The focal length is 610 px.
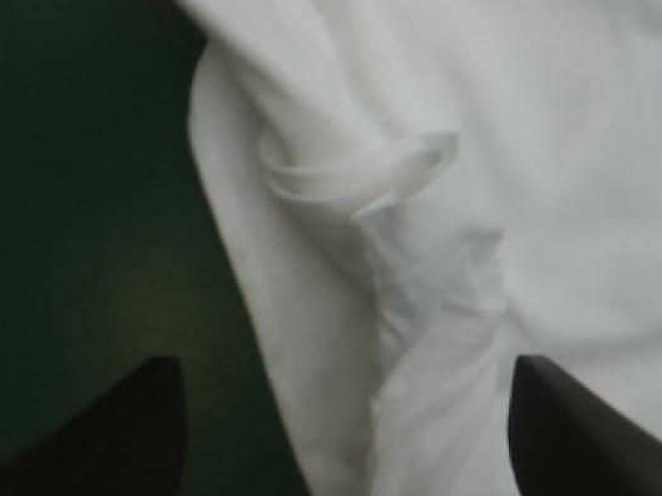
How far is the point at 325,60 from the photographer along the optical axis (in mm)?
193

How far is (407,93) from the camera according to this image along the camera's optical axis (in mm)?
194

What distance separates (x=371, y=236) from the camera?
0.165m

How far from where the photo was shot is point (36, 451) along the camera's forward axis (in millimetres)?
84

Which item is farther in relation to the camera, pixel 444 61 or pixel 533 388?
pixel 444 61

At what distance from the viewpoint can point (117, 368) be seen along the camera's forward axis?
0.222 m

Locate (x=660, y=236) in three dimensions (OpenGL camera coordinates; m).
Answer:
(0.101, 0.003, -0.188)

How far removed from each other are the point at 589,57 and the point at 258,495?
0.182 meters

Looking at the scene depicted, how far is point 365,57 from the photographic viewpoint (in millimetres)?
194

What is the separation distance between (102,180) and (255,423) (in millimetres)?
99

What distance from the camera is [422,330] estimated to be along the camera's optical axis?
180 millimetres

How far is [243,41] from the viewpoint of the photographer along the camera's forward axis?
18.1 cm

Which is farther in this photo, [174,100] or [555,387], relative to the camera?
[174,100]

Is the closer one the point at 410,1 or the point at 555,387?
the point at 555,387

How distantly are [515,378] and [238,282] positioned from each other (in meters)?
0.117

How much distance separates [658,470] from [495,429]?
12.1 cm

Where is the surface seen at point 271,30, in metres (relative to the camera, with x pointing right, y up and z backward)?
(-0.018, 0.066, -0.185)

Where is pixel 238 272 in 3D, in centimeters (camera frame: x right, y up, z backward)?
(-3.2, -0.8, -21.0)

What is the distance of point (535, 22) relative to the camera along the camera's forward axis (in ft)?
0.615

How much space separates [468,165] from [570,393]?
107 mm

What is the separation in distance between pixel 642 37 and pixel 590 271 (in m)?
0.072
